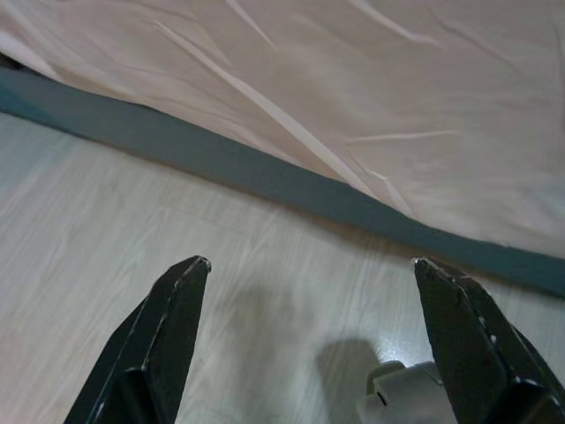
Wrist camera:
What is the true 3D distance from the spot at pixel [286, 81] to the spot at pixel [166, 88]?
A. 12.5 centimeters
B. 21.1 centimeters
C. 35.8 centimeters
A
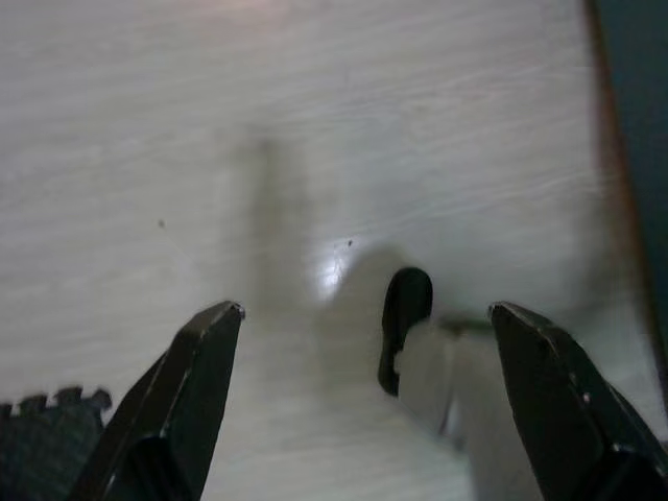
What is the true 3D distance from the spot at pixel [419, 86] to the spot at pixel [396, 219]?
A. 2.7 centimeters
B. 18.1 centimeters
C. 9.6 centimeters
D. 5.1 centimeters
B
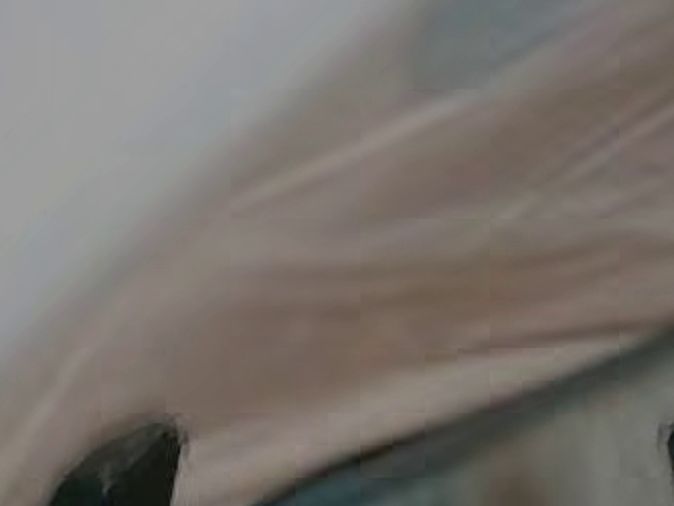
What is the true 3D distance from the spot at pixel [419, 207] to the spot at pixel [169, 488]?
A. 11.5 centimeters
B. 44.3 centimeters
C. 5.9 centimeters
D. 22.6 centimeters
A
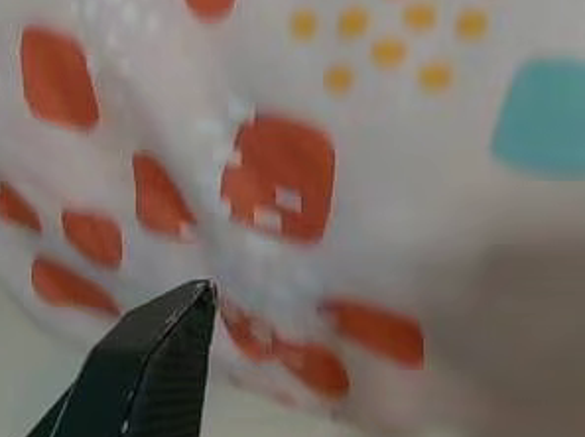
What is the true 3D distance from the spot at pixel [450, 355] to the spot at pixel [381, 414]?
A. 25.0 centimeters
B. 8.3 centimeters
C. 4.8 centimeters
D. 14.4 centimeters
C
